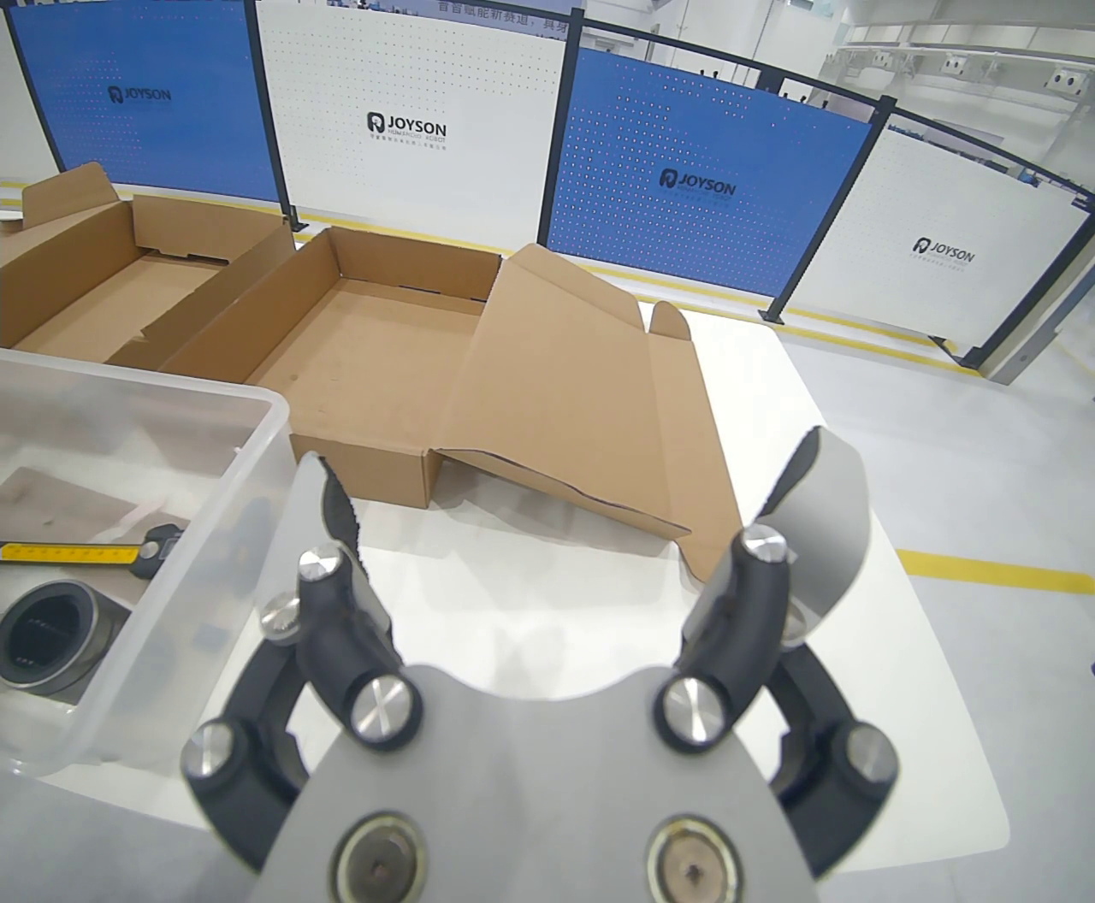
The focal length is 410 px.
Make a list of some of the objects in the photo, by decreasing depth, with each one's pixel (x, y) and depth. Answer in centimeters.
white barrier panel: [927, 239]; 205.8 cm
blue barrier panel: [662, 169]; 204.4 cm
white barrier panel: [434, 127]; 200.5 cm
open cardboard box: [391, 357]; 43.2 cm
clear plastic bin: [217, 457]; 29.0 cm

